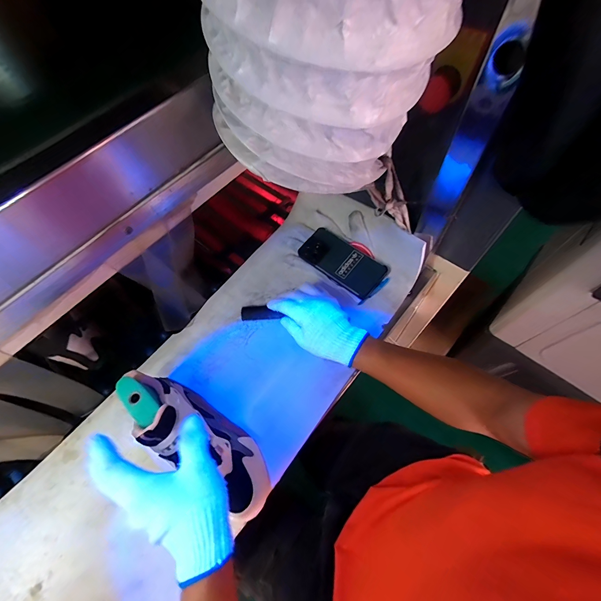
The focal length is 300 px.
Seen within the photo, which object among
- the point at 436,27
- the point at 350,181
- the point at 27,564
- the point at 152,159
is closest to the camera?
the point at 436,27

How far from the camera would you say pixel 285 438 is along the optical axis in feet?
1.581

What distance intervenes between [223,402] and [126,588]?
0.259 meters

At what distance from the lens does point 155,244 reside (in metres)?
0.421

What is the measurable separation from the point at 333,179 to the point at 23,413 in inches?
20.64

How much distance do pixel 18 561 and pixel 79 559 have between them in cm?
8.9

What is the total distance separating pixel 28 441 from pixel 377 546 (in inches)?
20.78

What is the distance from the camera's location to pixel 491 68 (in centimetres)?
28.5

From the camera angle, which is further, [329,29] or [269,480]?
[269,480]

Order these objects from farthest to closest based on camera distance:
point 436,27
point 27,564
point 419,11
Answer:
point 27,564
point 436,27
point 419,11

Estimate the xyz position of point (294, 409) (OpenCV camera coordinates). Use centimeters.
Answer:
(-0.9, 17.9, 50.1)

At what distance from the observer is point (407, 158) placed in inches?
17.08

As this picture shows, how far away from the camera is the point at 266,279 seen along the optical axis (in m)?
0.600

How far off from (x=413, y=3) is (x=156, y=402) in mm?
459

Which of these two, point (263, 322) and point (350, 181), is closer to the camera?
point (350, 181)

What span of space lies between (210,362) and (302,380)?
0.544 feet

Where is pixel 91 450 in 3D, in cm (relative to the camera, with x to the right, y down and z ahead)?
(-22.6, 16.3, 33.0)

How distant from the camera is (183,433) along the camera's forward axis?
0.353 meters

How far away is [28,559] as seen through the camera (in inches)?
16.77

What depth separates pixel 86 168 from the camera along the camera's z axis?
604 millimetres

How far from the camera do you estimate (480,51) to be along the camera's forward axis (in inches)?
11.98

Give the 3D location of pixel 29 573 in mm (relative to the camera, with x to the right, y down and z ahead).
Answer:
(-375, 378, 421)

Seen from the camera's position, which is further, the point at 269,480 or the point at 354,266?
the point at 354,266
